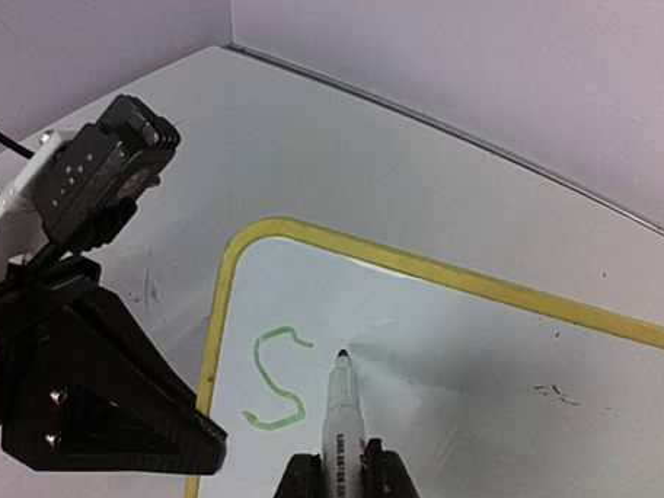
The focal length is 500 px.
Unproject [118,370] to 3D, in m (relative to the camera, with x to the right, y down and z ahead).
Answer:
(-0.075, 0.044, 0.164)

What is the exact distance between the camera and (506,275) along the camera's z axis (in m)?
0.406

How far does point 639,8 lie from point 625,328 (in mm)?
401

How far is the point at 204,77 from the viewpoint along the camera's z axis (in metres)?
0.657

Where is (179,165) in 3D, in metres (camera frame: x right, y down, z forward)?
(-0.161, -0.087, 0.508)

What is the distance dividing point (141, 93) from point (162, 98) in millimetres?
34

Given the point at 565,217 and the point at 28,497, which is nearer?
the point at 28,497

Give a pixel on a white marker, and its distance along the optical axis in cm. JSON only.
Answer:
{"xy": [344, 433], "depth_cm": 9.4}

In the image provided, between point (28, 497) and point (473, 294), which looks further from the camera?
point (28, 497)

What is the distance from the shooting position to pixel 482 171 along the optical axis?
51.0 centimetres

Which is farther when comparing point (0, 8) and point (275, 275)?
point (0, 8)

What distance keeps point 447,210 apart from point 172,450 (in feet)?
1.168

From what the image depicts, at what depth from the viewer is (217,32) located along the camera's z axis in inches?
29.36

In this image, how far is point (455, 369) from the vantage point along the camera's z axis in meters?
0.146

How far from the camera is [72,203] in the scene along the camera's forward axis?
150mm

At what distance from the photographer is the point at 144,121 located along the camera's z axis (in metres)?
0.151

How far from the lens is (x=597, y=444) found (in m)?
0.136

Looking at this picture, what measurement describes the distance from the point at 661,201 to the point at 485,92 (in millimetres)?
239
